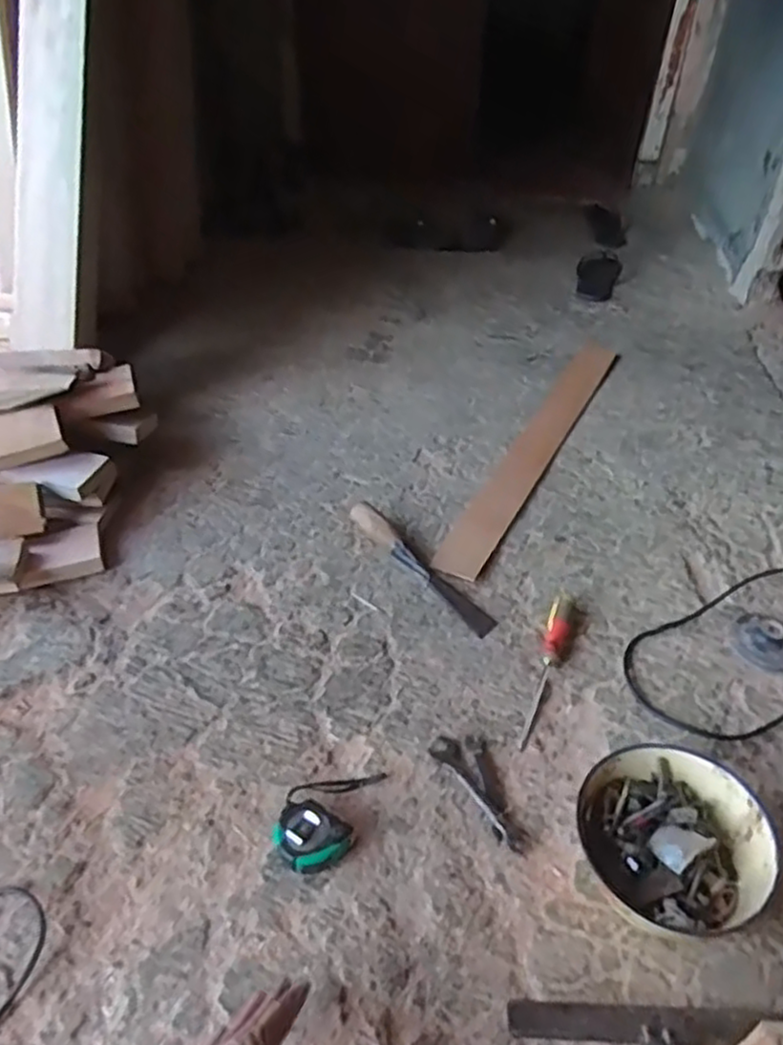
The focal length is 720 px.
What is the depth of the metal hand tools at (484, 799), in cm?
81.3
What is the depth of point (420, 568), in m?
1.017
